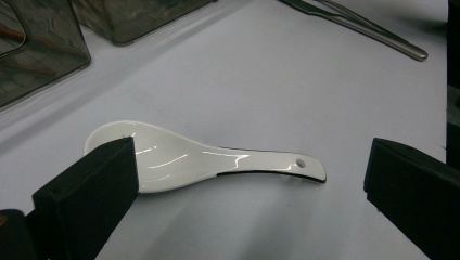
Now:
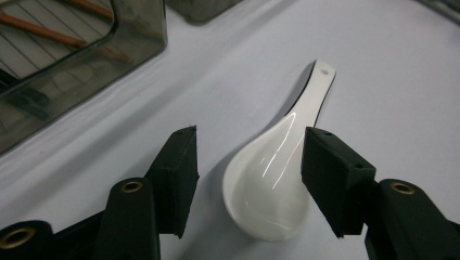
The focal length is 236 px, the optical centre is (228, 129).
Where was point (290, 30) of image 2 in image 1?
[204, 44]
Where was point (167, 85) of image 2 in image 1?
[87, 90]
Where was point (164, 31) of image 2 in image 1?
[85, 49]
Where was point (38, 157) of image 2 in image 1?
out of view
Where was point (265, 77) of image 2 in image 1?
[177, 79]
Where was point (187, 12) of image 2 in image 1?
[111, 35]
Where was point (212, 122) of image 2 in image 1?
[123, 115]
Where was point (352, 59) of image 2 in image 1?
[258, 60]
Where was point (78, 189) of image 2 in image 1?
out of view
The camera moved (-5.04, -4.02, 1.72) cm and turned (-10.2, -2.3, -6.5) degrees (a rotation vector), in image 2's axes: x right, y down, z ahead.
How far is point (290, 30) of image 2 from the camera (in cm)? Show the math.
In image 1: (204, 44)
Lens distortion: small
Without the rotation = (204, 44) rotated by (10.2, 2.3, 6.5) degrees = (225, -9)
Disparity in x = 225 − 290 = -65 px
Pixels from centre = 225 − 228 = -3 px
Depth = (focal length × move right − pixels from centre × move ahead) ÷ disparity = (236 × (-5.04) − (-3) × 1.72) ÷ (-65) = (-1189.44 − (-5.16)) ÷ (-65) = -1184.28 ÷ (-65) = 18.2 cm
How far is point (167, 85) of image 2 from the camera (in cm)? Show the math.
In image 1: (87, 90)
Lens distortion: small
Without the rotation = (87, 90) rotated by (10.2, 2.3, 6.5) degrees = (100, 31)
Disparity in x = 100 − 167 = -67 px
Pixels from centre = 100 − 228 = -128 px
Depth = (focal length × move right − pixels from centre × move ahead) ÷ disparity = (236 × (-5.04) − (-128) × 1.72) ÷ (-67) = (-1189.44 − (-220.16)) ÷ (-67) = -969.28 ÷ (-67) = 14.5 cm
